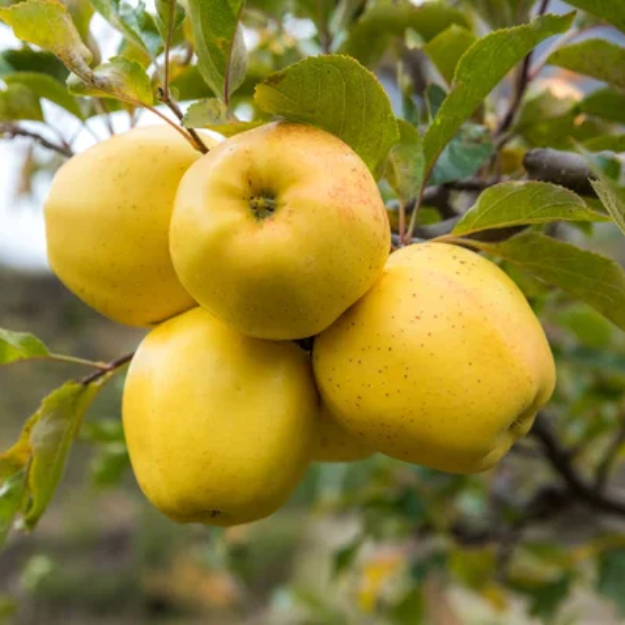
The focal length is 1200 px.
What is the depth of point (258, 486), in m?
0.399
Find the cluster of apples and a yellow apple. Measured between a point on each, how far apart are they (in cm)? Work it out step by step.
Cluster of apples: pixel (266, 307), depth ≈ 36.9 cm
Yellow apple: pixel (438, 363), depth ≈ 38.0 cm
Offset in the image plane ≈ 5.8 cm
Depth offset = 38.0 - 36.9 = 1.1 cm
Total distance = √(offset in the image plane² + depth offset²) = √(5.8² + 1.1²) = 5.9 cm
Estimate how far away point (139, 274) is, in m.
0.418
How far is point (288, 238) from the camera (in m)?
0.363
